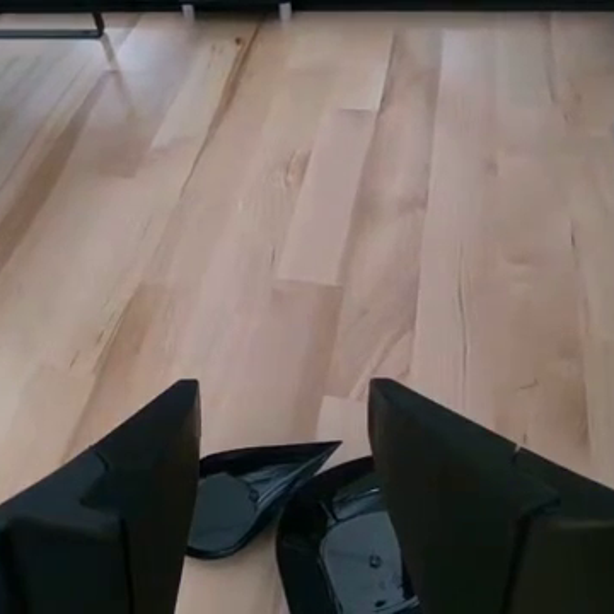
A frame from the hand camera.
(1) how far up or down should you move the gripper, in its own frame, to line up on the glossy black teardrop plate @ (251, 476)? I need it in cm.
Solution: Roughly 12.3 centimetres down.
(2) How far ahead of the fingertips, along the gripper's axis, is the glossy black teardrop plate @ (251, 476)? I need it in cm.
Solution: 14.5 centimetres along the approach axis.
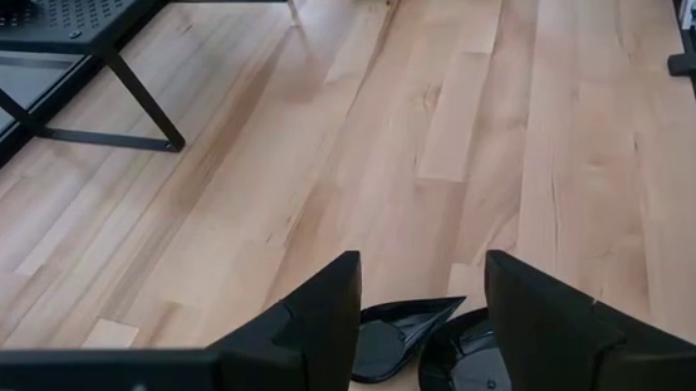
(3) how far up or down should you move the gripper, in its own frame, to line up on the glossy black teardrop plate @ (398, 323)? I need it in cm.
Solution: Roughly 12.4 centimetres down.
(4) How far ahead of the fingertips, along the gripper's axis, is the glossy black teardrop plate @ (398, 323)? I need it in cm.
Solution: 14.5 centimetres along the approach axis.
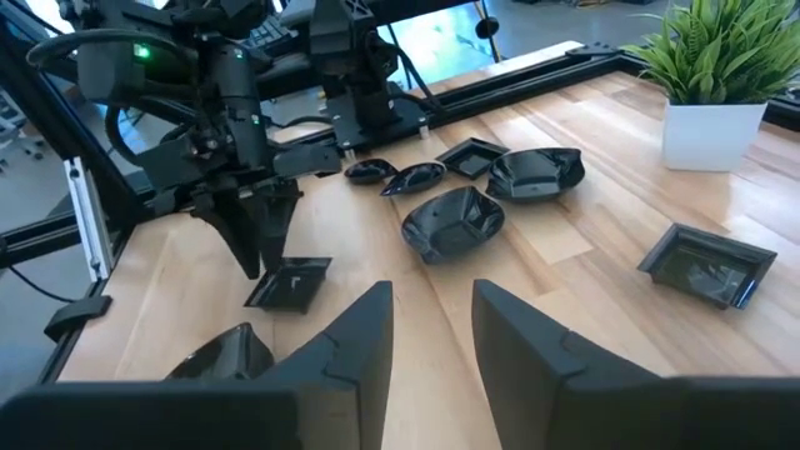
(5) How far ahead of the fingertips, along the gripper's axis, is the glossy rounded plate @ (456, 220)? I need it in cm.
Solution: 24.7 centimetres along the approach axis.
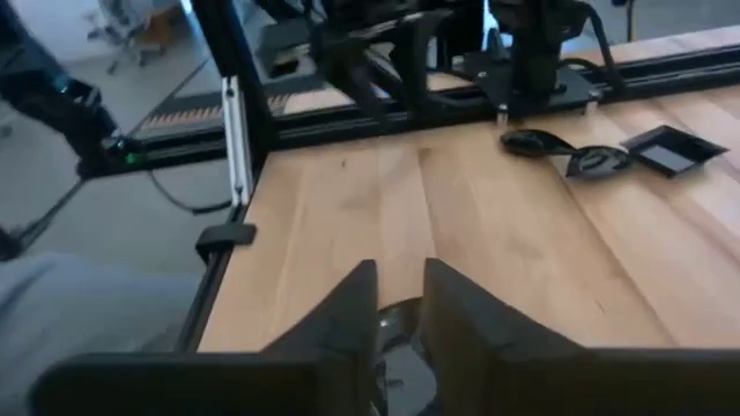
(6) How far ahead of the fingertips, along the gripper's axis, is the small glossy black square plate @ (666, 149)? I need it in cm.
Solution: 27.0 centimetres along the approach axis.
